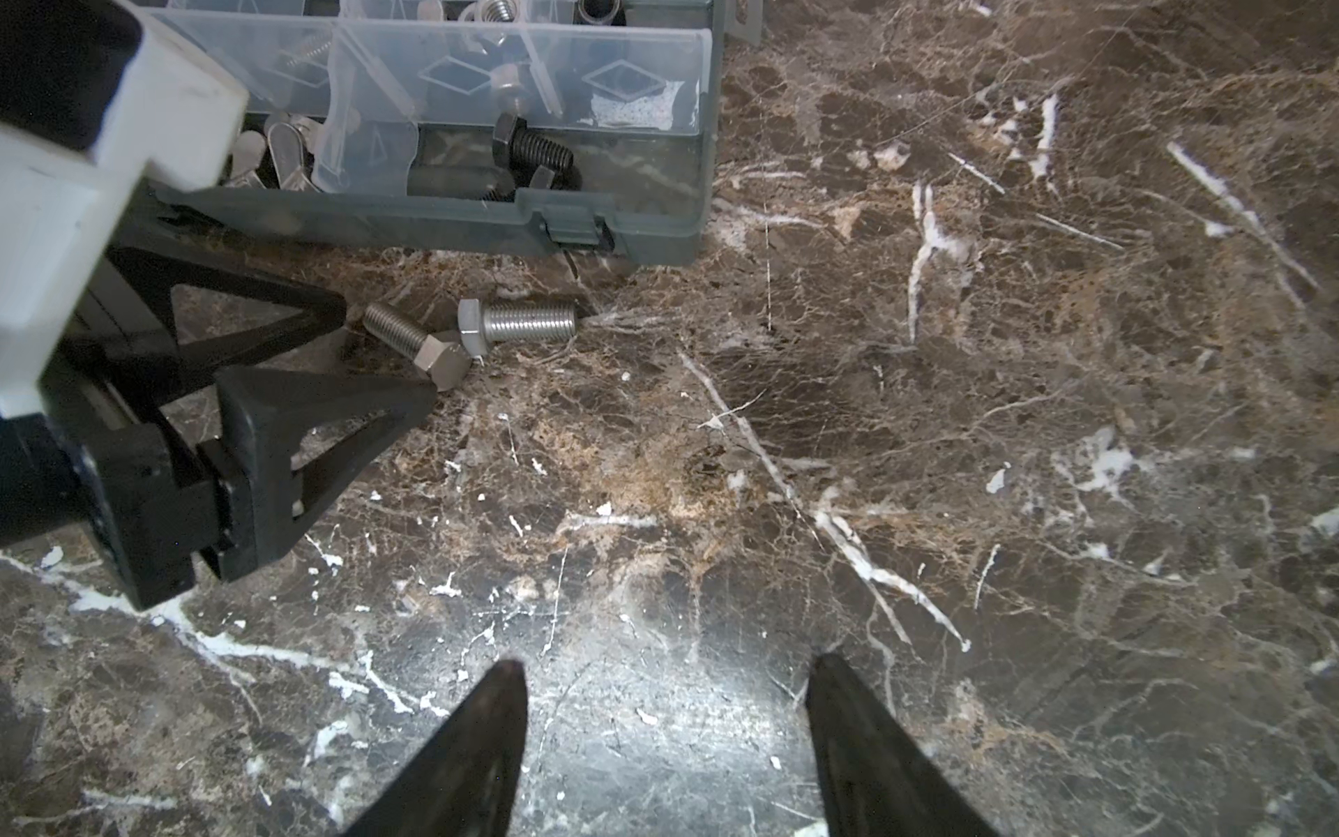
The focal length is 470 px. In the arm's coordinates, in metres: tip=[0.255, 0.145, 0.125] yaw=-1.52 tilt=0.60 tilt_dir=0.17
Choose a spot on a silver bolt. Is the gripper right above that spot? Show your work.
Silver bolt: at (490, 323)
Spot straight below the gripper: (690, 573)
Gap right in the picture ~ -0.089 m
Gap up in the picture ~ 0.102 m
Picture right, in the arm's axes = (cos(yaw), sin(yaw)) = (cos(-1.52), sin(-1.52)) = (0.051, -0.999)
Picture up, in the arm's axes = (-sin(yaw), cos(yaw)) = (0.999, 0.051)
Move = gap right * picture right + gap up * picture up = -0.089 * (0.051, -0.999) + 0.102 * (0.999, 0.051) = (0.097, 0.094) m
Target = tip + move = (0.255, 0.145) + (0.097, 0.094) = (0.352, 0.239) m
Distance to move = sqrt(0.097**2 + 0.094**2) = 0.135 m
Lined up (within 0.02 m)? 0.135 >= 0.02, so no
